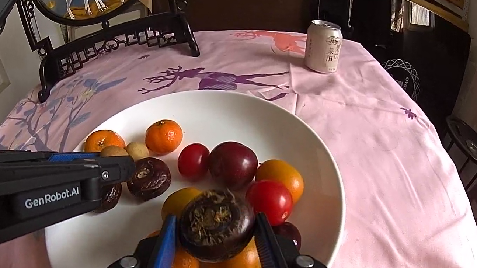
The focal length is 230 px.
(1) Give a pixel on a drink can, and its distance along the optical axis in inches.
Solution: [324, 46], 12.5 in
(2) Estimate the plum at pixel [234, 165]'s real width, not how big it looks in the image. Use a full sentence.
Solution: A grasp on the plum at pixel [234, 165] requires a jaw opening of about 1.6 in.
